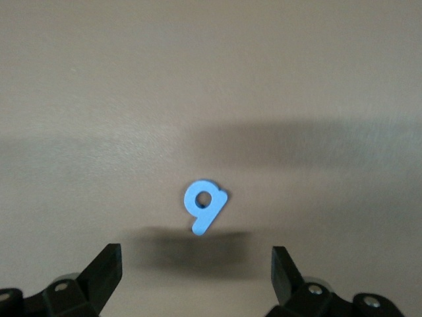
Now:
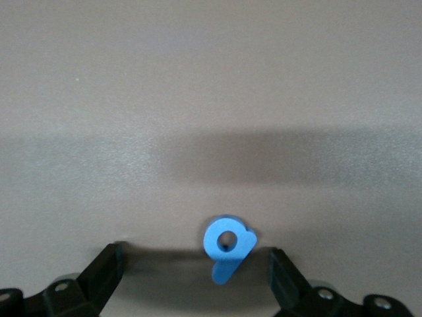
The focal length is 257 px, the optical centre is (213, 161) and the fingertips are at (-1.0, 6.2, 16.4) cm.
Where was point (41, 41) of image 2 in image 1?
[38, 38]
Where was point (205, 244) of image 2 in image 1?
[185, 203]
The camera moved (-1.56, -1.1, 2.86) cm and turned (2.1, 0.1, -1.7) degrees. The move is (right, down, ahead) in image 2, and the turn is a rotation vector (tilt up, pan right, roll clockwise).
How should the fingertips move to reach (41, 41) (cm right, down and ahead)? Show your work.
Match in image 1: (38, 38)
Lens distortion: small
With the camera's turn undone = (38, 38) rotated by (-2.1, -0.1, 1.7) degrees = (44, 44)
Disparity in x = 44 - 41 = 3 px, too small to triangulate
Depth by eye: about 14.5 cm
Right of the camera: about -9.8 cm
Down from the camera: about -6.9 cm
Offset = (right, down, depth) - fingertips = (-9.8, -6.9, 14.5) - (-1.0, 6.2, 16.4) = (-8.8, -13.1, -1.9) cm
Between the fingers? no
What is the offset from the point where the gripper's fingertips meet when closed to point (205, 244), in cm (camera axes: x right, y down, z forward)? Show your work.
Match in image 1: (185, 203)
Lens distortion: small
With the camera's turn undone = (185, 203) rotated by (-2.1, -0.1, 1.7) degrees = (183, 212)
Disparity in y = 212 - 244 = -32 px
Pixels from centre = 212 - 161 = 51 px
Depth = (focal length * move down - pixels from centre * move ahead) / disparity = (257 * (-1.1) - 51 * 2.86) / (-32) = (-282.7 - 145.86) / (-32) = -428.56 / (-32) = 13.4 cm
Right of the camera = (x - centre x) * depth / focal length = (205 - 213) * 13.4 / 257 = -0.4 cm
Down from the camera = (y - centre y) * depth / focal length = (244 - 161) * 13.4 / 257 = 4.3 cm
Offset = (right, down, depth) - fingertips = (-0.4, 4.3, 13.4) - (-1.0, 6.2, 16.4) = (0.6, -1.9, -3.0) cm
Between the fingers? no
